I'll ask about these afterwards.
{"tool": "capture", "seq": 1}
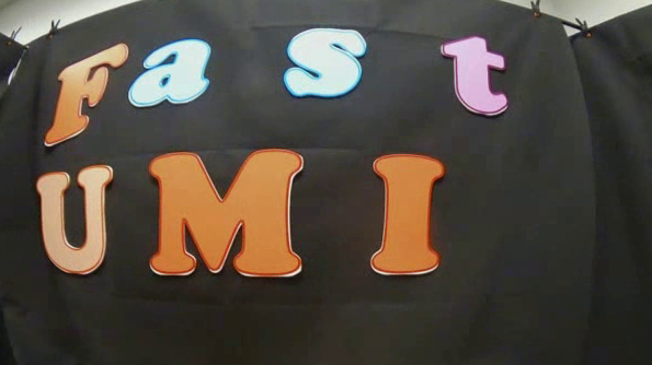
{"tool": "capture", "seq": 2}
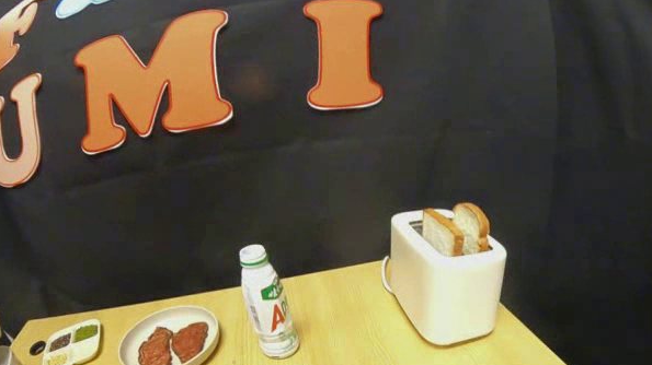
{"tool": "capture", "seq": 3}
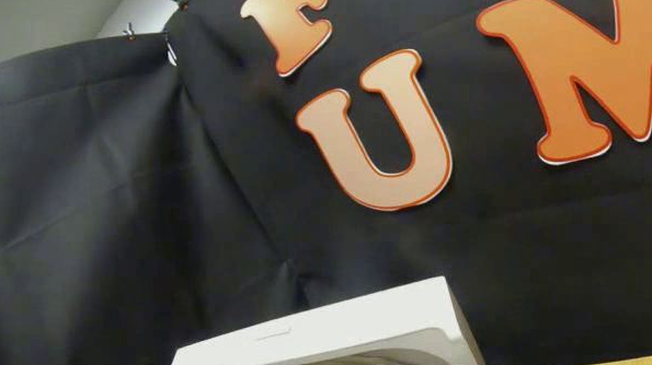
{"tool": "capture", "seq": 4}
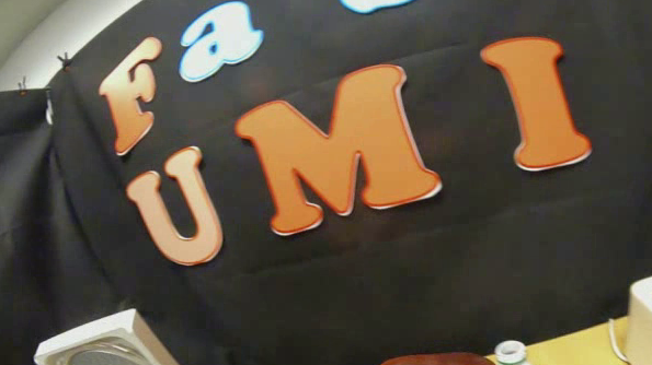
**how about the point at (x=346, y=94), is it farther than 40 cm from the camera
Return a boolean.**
True

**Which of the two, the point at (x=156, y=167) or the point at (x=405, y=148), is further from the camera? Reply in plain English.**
Given the point at (x=156, y=167) and the point at (x=405, y=148), the farther one from the lens is the point at (x=156, y=167).

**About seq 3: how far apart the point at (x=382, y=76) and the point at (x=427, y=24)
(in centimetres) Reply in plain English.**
Measured point to point, the point at (x=382, y=76) and the point at (x=427, y=24) are 13.4 cm apart.

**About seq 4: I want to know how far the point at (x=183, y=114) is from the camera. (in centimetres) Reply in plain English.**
The distance from the camera to the point at (x=183, y=114) is 77.3 cm.

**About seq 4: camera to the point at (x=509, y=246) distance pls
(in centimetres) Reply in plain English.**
Looking through the camera, the point at (x=509, y=246) is about 60.5 cm away.

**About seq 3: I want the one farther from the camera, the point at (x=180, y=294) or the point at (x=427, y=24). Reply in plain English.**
When the point at (x=180, y=294) and the point at (x=427, y=24) are compared by camera distance, the farther is the point at (x=180, y=294).

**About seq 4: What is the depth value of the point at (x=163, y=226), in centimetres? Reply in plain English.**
The distance between the camera and the point at (x=163, y=226) comes out to 83.1 cm.

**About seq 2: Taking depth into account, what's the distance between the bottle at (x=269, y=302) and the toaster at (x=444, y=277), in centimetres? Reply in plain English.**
The distance separating the bottle at (x=269, y=302) and the toaster at (x=444, y=277) is roughly 23.7 cm.

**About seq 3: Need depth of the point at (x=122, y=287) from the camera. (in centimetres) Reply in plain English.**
The estimated depth of the point at (x=122, y=287) from the camera is 66.8 cm.

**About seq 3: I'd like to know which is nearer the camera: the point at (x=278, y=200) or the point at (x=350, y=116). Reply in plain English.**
In the depth comparison of the point at (x=278, y=200) and the point at (x=350, y=116), the closer one is the point at (x=350, y=116).

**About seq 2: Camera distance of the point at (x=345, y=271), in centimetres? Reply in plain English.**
Seen from the camera, the point at (x=345, y=271) lies at a depth of 73.1 cm.

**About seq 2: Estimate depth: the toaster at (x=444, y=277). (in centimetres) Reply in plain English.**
The estimated depth of the toaster at (x=444, y=277) from the camera is 40.0 cm.

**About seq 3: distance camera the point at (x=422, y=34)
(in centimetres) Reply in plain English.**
The point at (x=422, y=34) lies at roughly 52.2 cm from the camera.

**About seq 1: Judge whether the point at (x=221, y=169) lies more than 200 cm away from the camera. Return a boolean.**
False

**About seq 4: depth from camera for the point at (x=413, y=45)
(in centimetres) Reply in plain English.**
The distance between the lens and the point at (x=413, y=45) is 62.9 cm.

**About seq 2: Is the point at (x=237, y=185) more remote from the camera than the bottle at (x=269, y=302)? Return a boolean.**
True

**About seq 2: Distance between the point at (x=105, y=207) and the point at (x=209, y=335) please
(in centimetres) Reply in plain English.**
Straight-line distance, the point at (x=105, y=207) to the point at (x=209, y=335): 43.3 cm.

